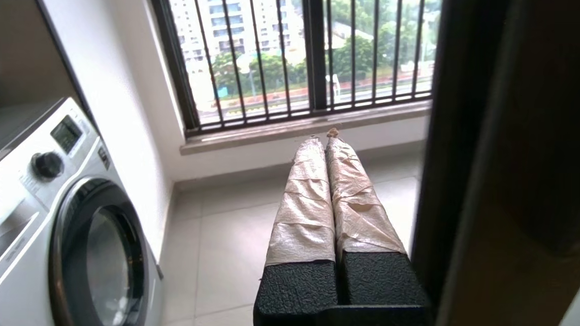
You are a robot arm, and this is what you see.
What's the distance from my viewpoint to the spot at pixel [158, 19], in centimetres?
163.7 cm

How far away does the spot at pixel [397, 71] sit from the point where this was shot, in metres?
2.149 m

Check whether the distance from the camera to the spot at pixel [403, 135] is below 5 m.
yes

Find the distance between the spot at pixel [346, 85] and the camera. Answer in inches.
83.1 in

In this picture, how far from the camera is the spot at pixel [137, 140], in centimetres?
148.2 cm

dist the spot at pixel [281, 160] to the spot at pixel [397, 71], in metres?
0.966 m

